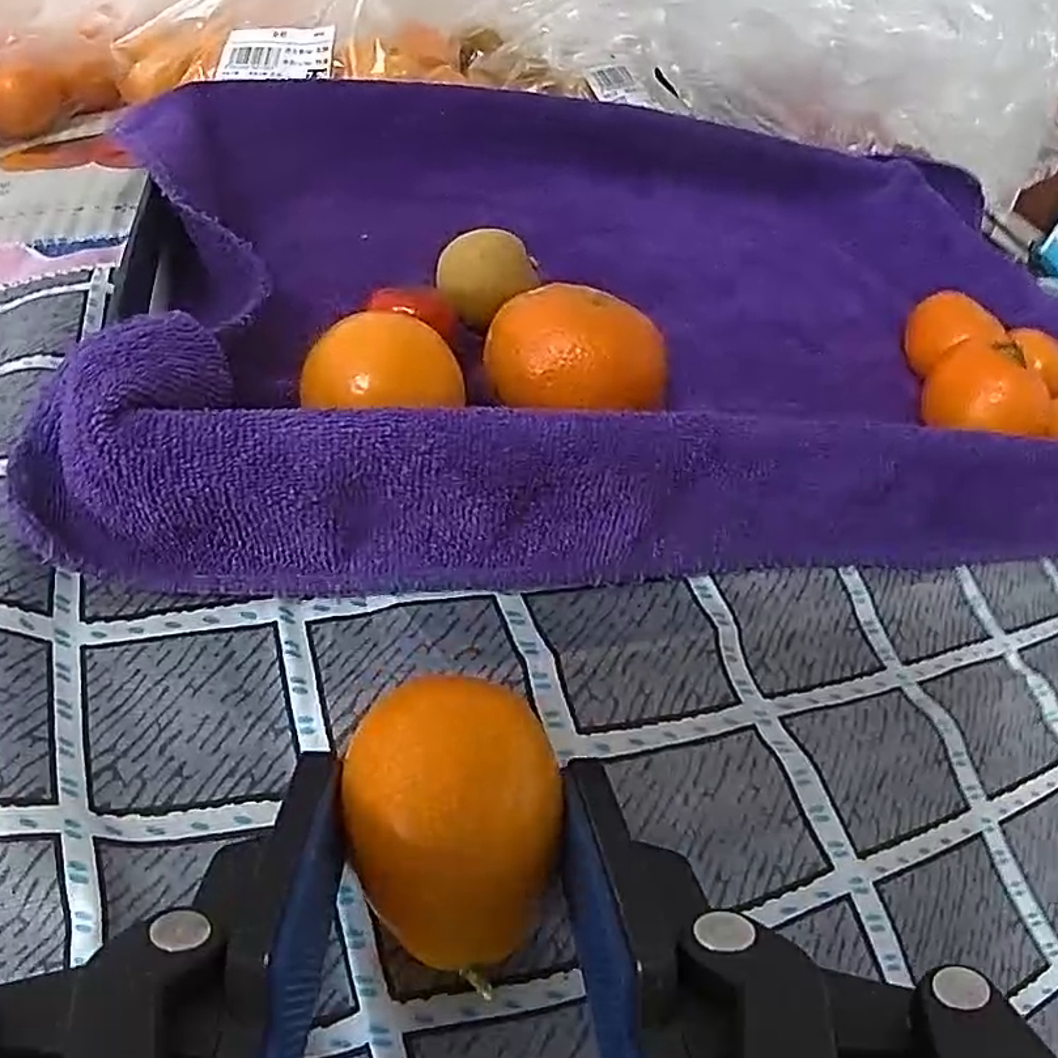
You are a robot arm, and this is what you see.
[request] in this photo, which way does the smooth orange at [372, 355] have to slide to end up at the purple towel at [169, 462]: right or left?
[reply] Left.
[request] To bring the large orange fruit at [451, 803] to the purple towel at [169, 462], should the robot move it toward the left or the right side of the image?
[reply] Left.
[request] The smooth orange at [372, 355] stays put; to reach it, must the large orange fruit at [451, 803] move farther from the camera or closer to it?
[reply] Farther.
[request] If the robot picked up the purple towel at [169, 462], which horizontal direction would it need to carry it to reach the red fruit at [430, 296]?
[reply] Right.
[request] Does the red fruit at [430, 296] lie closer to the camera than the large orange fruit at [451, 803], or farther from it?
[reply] Farther.
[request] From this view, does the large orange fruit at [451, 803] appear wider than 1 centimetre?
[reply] Yes.
